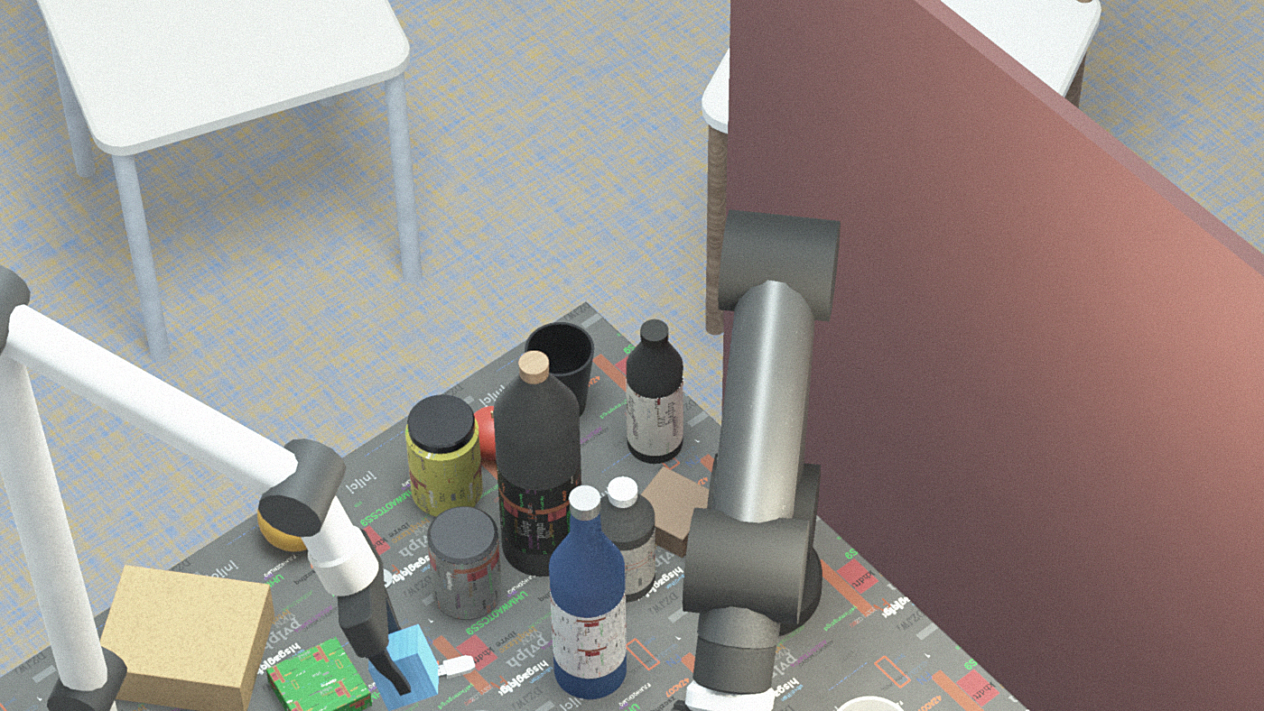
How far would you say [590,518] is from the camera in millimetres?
3198

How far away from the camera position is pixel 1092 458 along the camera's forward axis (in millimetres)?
3474

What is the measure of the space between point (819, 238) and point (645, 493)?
48.7 cm

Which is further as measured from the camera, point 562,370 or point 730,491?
point 562,370

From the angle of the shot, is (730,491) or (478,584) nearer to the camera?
(730,491)

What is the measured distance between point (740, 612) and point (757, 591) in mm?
29

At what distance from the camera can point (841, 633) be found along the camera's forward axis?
11.333 feet

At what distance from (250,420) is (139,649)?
1.225m

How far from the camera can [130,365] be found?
2786 mm

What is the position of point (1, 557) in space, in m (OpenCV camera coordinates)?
(-0.854, 0.273, 4.444)

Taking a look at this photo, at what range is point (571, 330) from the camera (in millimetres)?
3598

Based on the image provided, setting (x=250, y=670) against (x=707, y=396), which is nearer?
(x=250, y=670)

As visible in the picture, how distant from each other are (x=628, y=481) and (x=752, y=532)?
1.160 feet

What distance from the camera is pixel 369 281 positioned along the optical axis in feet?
15.573

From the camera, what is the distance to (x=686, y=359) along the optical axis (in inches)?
183.08

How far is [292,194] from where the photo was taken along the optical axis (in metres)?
4.853

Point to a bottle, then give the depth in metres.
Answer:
(631, 534), 3.395 metres

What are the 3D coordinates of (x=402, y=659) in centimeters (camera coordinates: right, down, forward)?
(-20.7, 27.4, 295.9)
